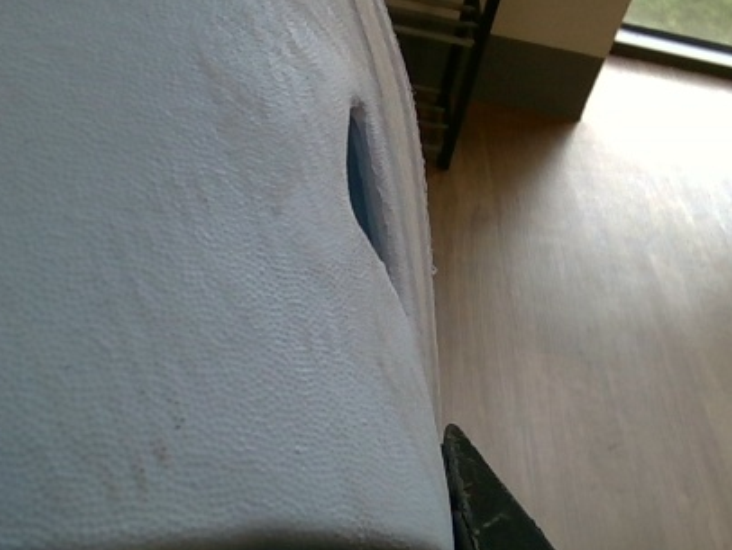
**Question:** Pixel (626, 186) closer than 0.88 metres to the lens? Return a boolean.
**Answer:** false

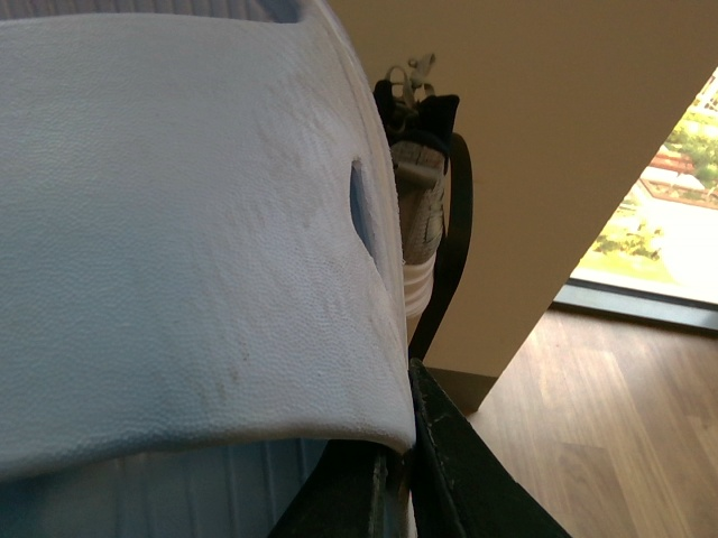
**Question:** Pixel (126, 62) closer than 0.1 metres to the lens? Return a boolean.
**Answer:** true

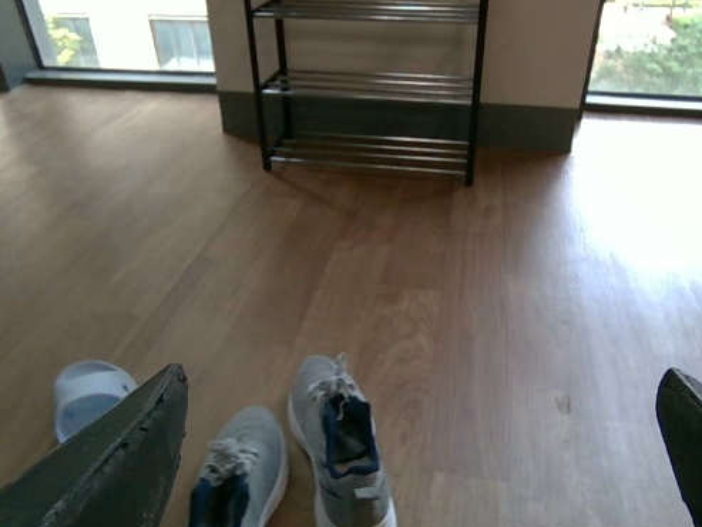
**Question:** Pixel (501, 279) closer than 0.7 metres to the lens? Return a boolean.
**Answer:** false

